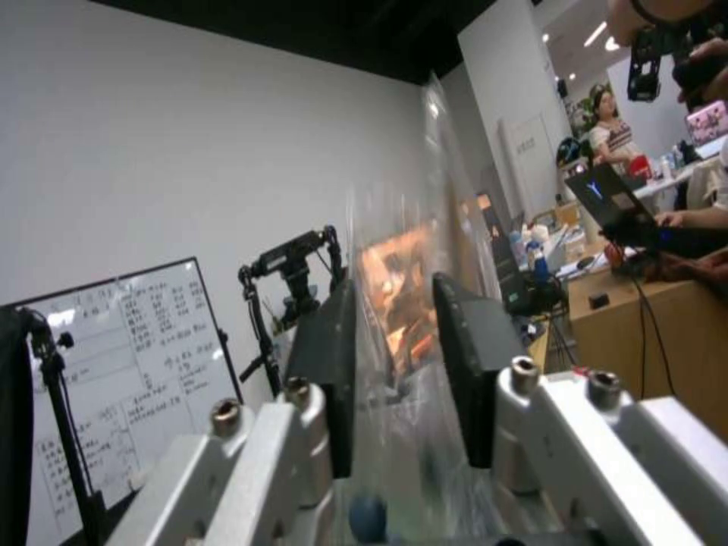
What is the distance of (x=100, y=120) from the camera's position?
2.094 meters

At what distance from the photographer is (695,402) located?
90.5 cm

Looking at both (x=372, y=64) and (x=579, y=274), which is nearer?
(x=579, y=274)

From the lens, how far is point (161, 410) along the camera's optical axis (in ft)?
6.368

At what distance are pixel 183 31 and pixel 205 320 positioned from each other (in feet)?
5.330

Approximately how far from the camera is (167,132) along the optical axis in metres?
2.383

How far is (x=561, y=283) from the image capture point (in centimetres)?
144.2

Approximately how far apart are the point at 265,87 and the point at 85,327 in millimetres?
1985

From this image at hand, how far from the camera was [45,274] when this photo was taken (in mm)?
1754

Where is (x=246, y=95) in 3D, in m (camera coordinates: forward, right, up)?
(2.924, -0.918, 1.092)

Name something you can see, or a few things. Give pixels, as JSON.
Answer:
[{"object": "blueberry", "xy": [368, 517]}]

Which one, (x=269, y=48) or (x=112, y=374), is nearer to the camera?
(x=112, y=374)

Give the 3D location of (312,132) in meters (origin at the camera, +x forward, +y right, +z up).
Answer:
(3.369, -0.457, 1.003)

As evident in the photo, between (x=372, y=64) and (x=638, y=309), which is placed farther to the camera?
(x=372, y=64)

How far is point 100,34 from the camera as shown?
7.248 feet

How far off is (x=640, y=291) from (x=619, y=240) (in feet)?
0.721

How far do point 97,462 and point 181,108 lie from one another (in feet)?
5.605

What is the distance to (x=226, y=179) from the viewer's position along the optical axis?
2.621 metres
